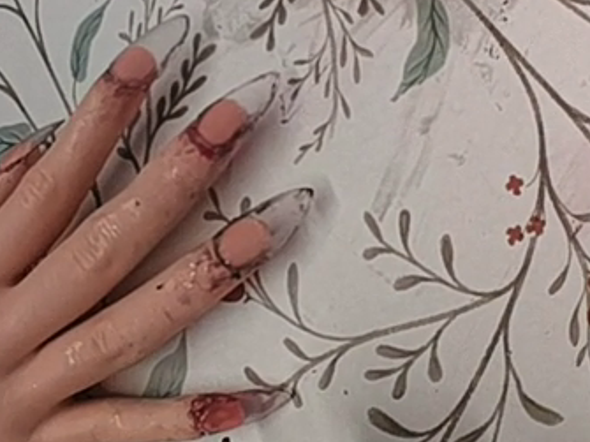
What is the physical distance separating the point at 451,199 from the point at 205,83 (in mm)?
71

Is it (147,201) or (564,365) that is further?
(147,201)

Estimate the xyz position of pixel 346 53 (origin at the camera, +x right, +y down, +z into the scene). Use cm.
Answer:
(1.3, -4.0, 14.0)

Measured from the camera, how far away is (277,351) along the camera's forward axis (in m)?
0.140

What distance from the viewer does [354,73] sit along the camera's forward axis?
13.9 cm

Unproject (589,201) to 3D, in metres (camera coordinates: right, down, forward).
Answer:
(0.062, -0.003, 0.117)

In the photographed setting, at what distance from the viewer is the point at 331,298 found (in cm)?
13.6

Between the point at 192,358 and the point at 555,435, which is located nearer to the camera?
the point at 555,435

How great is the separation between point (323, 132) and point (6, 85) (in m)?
0.117

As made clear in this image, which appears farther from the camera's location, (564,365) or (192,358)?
(192,358)

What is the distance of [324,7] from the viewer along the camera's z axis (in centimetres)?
14.3

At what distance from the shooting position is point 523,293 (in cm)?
12.0

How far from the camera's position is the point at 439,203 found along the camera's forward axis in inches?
5.08

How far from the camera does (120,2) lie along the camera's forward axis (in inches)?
6.65

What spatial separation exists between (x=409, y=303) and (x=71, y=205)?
0.287 ft

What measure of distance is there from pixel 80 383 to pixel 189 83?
8.4 cm

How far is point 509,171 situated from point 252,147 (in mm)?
62

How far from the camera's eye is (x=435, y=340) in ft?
0.416

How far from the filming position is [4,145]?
18.3 cm

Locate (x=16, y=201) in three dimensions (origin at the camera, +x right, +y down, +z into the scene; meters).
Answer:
(-0.072, -0.005, 0.144)

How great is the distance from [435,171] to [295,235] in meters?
0.036
